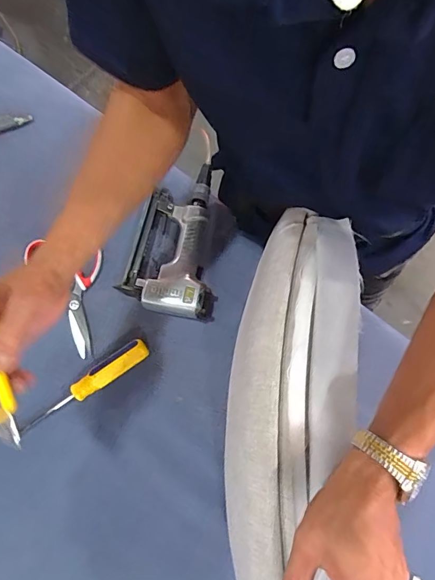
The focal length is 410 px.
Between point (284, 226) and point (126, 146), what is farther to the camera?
point (284, 226)

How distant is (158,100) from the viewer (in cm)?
41.3

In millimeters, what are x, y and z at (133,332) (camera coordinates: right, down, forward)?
(-120, 61, 587)

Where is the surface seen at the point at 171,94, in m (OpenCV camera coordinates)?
(-0.047, -0.198, 0.420)

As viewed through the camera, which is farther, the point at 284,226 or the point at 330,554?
the point at 284,226

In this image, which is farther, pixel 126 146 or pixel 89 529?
pixel 89 529

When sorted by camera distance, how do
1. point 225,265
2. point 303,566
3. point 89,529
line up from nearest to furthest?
1. point 303,566
2. point 89,529
3. point 225,265

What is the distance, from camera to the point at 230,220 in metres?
0.698

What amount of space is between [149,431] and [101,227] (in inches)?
11.68

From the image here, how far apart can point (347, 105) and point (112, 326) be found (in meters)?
0.433

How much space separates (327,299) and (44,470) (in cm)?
42.2

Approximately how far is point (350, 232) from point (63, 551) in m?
0.510

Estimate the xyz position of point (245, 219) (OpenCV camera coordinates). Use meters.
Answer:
(0.040, -0.102, 0.592)

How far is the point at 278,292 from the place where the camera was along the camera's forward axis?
41.3 centimetres

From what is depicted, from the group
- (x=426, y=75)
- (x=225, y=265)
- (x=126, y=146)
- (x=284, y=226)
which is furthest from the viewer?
(x=225, y=265)

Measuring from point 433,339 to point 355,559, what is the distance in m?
0.174

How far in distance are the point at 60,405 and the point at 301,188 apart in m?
0.415

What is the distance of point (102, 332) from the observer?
22.95 inches

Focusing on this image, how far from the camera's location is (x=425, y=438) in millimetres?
305

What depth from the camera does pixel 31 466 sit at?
1.741 feet

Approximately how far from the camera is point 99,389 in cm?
55.6

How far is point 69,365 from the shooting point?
56.8 cm

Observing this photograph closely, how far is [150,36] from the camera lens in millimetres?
354
